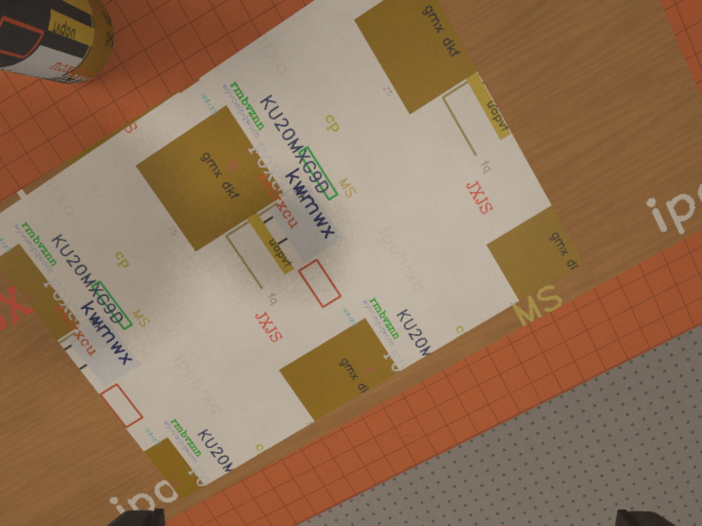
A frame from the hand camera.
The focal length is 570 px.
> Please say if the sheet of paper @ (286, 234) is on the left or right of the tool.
Left.
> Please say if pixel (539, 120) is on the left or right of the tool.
Right.
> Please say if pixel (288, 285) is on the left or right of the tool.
Left.
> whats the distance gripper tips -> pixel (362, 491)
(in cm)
27.2 cm.
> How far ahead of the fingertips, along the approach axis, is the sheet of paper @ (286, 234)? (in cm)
23.0 cm.
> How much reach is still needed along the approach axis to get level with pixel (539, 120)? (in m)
0.231 m.
